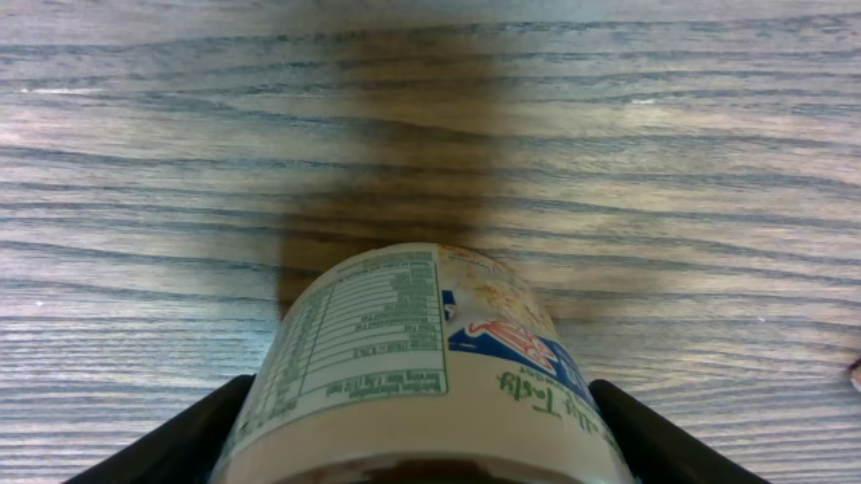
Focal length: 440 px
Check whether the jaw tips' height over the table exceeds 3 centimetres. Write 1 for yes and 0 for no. 0
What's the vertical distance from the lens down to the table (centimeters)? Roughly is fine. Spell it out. Nine centimetres
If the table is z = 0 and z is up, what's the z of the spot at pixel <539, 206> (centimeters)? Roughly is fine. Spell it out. Zero centimetres
